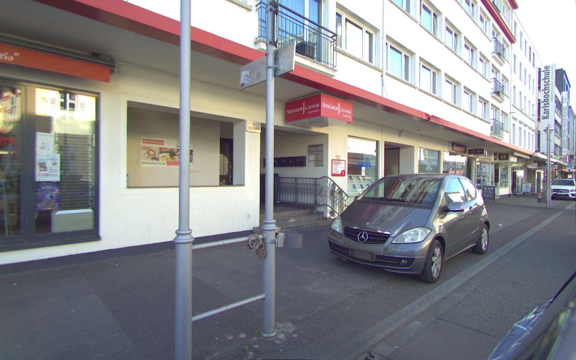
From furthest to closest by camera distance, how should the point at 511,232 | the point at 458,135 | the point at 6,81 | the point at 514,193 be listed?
the point at 514,193
the point at 458,135
the point at 511,232
the point at 6,81

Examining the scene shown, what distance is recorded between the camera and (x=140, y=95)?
5410 millimetres

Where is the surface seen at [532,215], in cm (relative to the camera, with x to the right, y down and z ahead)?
(1032, 155, 1240)

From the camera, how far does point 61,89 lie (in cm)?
471

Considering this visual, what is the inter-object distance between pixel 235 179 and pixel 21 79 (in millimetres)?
4208

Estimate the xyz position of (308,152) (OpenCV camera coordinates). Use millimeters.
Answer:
(785, -751, 9715)

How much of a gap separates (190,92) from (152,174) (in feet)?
19.4

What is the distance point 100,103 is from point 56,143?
0.90 meters

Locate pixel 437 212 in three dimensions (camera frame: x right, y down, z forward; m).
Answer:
(2.31, 0.53, 4.49)

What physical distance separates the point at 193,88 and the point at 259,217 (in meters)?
5.23

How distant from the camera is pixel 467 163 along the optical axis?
1791cm

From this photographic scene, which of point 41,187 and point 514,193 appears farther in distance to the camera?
point 514,193

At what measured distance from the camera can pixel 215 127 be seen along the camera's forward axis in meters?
8.69

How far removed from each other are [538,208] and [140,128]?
18.0m

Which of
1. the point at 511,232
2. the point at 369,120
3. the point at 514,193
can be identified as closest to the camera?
the point at 511,232

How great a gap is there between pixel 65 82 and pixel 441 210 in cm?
620

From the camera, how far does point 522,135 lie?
2873 centimetres

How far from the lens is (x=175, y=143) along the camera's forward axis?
7925mm

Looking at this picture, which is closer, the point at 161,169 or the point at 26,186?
the point at 26,186

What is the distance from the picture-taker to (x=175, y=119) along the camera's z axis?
7926 mm

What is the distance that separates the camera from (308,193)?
9517 millimetres

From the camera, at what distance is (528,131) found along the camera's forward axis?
30.3 meters

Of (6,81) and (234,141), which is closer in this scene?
(6,81)
